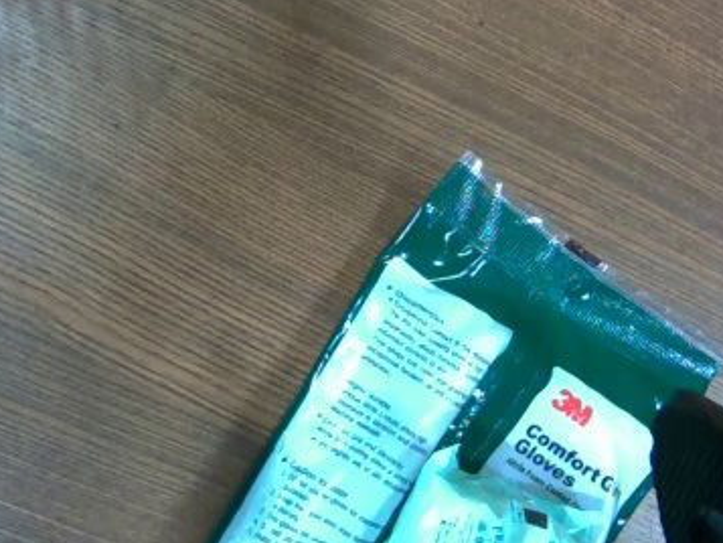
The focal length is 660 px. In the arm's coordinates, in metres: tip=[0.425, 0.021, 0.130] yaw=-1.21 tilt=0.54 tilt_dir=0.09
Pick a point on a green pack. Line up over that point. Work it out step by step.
Green pack: pixel (497, 357)
Spot straight below the gripper: (247, 317)
Error right in the image: about 0.088 m
Error up in the image: about -0.014 m
Image right, in the arm's axes = (cos(yaw), sin(yaw)) = (cos(-1.21), sin(-1.21)) = (0.353, -0.936)
Image up, in the arm's axes = (-sin(yaw), cos(yaw)) = (0.936, 0.353)
Move = error right * image right + error up * image up = 0.088 * (0.353, -0.936) + (-0.014) * (0.936, 0.353) = (0.018, -0.087) m
Goal = tip + move = (0.425, 0.021) + (0.018, -0.087) = (0.443, -0.066) m
Length of the move = sqrt(0.018^2 + (-0.087)^2) = 0.089 m
Lined up to begin with (within 0.02 m)? 0.089 >= 0.02, so no
